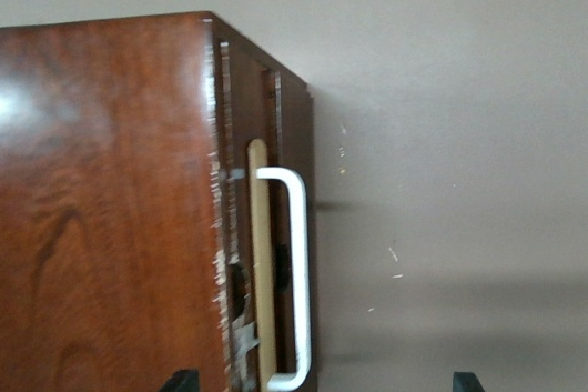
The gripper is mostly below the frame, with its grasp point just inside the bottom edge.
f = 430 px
Forward gap along the approach axis between gripper tips and the white handle seen at x=280, y=381 in mm?
148
What's the horizontal offset of the white handle seen at x=280, y=381 from the tool tip in this view in mm? Count left as positive.
+45
